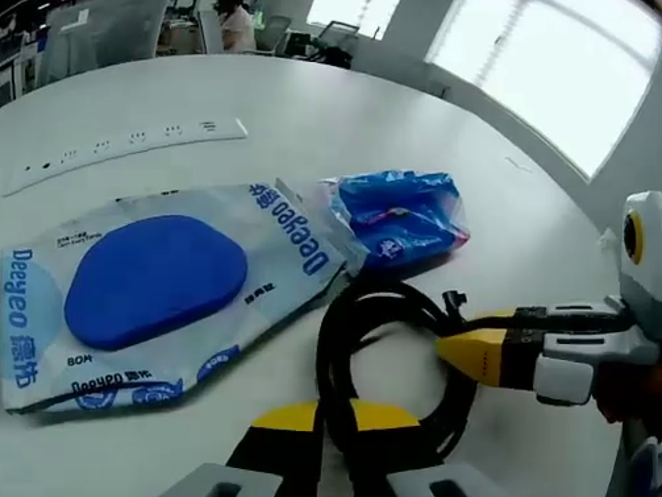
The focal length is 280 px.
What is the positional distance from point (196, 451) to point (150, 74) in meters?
0.62

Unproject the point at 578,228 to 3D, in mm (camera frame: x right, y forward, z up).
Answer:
(510, 406, 52)

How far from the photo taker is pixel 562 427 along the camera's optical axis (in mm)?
126

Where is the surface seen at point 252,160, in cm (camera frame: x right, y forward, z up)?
(-7.3, 24.1, 8.1)

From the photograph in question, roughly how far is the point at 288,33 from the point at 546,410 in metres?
2.94

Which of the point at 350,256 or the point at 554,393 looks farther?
the point at 350,256

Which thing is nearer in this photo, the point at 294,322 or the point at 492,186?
the point at 294,322

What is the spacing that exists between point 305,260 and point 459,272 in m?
0.13

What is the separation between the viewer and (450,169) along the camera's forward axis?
0.34m

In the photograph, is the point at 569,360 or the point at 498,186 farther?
the point at 498,186

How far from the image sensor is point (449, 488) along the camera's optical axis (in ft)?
0.15

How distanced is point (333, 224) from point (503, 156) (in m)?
0.53

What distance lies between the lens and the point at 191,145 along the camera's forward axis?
239mm

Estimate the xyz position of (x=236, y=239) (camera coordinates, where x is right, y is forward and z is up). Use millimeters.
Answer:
(-61, 173, 6)

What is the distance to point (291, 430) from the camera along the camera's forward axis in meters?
0.08

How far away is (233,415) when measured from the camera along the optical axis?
0.354 ft

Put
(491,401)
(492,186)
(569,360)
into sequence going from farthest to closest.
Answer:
(492,186) → (491,401) → (569,360)

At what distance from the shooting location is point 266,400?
117mm

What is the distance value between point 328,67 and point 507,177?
1.633ft

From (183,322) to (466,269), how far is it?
8.25 inches

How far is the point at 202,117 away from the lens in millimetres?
282

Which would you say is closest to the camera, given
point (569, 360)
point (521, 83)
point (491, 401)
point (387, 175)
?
point (569, 360)

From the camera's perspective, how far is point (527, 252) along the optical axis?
264mm
